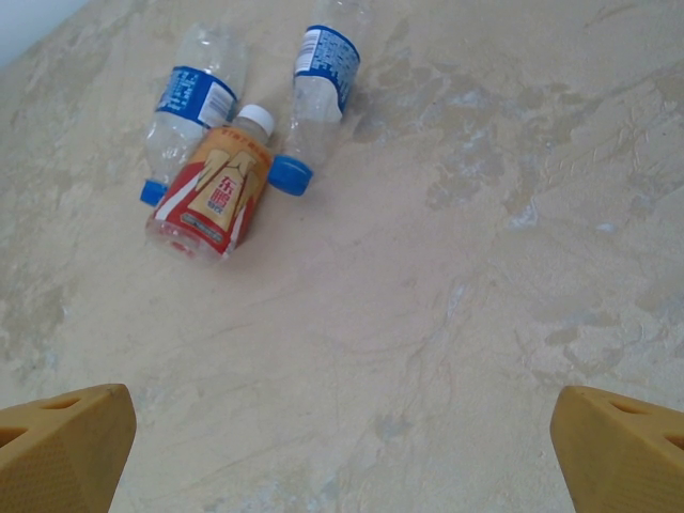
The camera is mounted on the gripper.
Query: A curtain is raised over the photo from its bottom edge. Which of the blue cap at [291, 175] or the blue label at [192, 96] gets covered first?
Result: the blue cap
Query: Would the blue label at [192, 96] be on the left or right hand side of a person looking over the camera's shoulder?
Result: left
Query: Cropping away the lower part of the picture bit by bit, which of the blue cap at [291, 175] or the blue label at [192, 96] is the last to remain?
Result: the blue label
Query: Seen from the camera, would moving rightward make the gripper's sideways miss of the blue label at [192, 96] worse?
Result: yes
